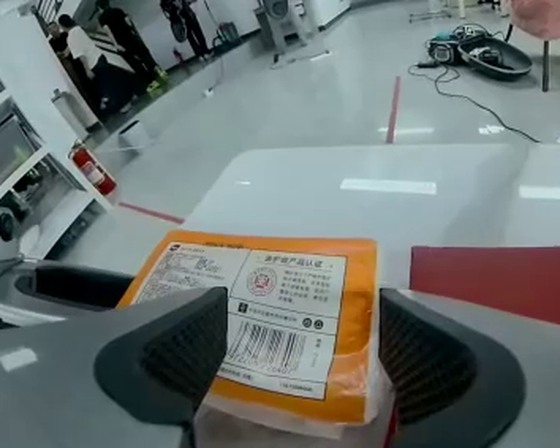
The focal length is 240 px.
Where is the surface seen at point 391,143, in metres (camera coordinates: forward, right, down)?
(0.856, 0.449, -0.312)

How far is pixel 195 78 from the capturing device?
2407mm

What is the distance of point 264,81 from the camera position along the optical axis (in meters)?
2.017

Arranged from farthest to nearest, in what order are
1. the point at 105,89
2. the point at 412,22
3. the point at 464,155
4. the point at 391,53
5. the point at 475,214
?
the point at 105,89, the point at 412,22, the point at 391,53, the point at 464,155, the point at 475,214

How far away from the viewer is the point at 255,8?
9.533ft

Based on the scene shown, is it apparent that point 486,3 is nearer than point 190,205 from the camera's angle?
No

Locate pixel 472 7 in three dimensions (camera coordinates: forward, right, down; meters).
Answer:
(1.662, 2.450, -2.623)

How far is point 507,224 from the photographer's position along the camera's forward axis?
14.4 cm

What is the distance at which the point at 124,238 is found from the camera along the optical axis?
1.194 metres

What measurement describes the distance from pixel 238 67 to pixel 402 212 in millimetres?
3519

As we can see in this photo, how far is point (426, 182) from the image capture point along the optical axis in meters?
0.200

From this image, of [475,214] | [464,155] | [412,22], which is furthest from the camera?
[412,22]

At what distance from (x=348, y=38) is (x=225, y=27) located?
246.2cm

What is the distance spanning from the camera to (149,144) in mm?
2023

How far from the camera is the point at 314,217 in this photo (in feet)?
0.765

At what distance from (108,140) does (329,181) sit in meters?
2.374

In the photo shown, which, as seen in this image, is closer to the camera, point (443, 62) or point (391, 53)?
point (443, 62)

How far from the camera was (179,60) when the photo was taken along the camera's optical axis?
13.471 ft

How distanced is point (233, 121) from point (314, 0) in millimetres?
2811

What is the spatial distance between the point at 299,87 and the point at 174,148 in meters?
1.086

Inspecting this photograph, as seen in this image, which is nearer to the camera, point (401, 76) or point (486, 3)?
point (401, 76)

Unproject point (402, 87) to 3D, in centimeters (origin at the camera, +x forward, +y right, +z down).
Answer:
(108.0, 68.5, -73.6)

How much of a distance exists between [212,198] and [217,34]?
14.954 ft
